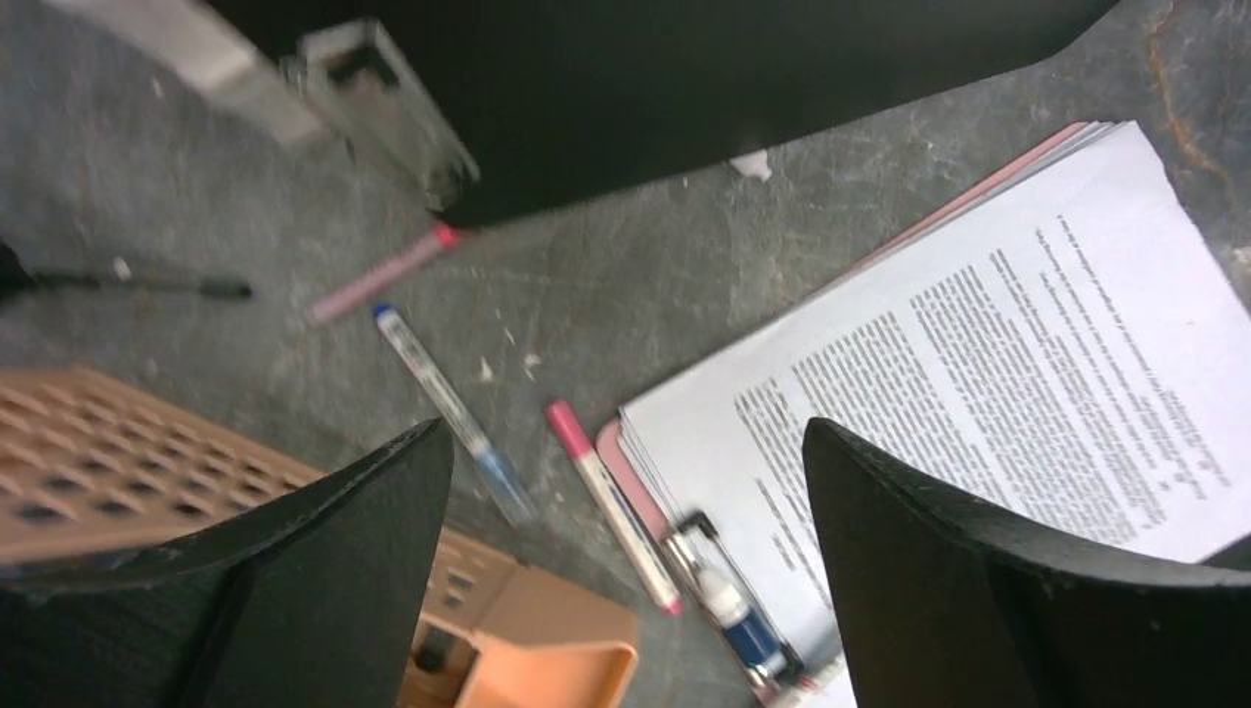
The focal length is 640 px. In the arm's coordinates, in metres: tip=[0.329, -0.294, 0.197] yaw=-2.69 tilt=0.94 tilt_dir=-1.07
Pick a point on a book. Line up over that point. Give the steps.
Book: at (1023, 350)
Going straight down, the gripper lands at: (654, 411)
Gap right in the image: about 0.189 m
Gap up in the image: about 0.030 m
Image right, in the arm's axes = (cos(yaw), sin(yaw)) = (cos(-2.69), sin(-2.69)) = (-0.900, -0.436)
Image up, in the arm's axes = (-sin(yaw), cos(yaw)) = (0.436, -0.900)
Move = gap right * image right + gap up * image up = 0.189 * (-0.900, -0.436) + 0.030 * (0.436, -0.900) = (-0.157, -0.109) m
New position = tip + move = (0.329, -0.294) + (-0.157, -0.109) = (0.172, -0.403) m
Length of the move = sqrt((-0.157)^2 + (-0.109)^2) = 0.191 m
Lined up to begin with (within 0.02 m)? 0.191 >= 0.02, so no
